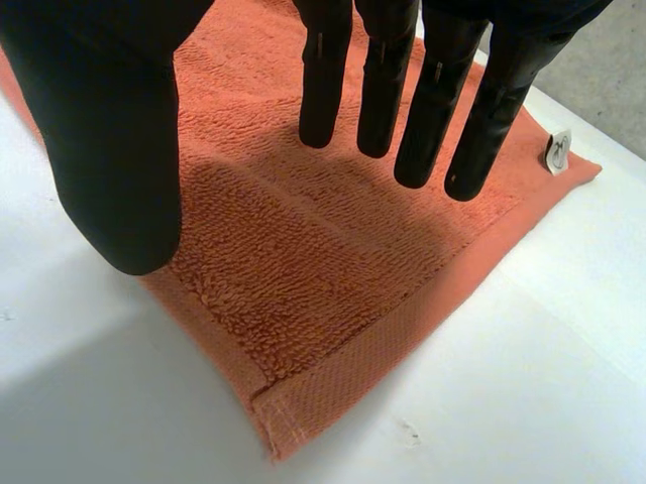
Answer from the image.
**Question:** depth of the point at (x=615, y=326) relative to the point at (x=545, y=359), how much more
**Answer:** 3.4 centimetres

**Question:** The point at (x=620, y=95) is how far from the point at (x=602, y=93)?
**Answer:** 2.2 centimetres

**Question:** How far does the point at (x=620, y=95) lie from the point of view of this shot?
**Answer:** 56.0 centimetres

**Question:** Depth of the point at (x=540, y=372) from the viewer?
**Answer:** 15.7 centimetres

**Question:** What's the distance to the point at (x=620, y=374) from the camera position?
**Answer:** 17.4 centimetres

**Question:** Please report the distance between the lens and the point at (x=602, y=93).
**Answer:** 57.1 centimetres

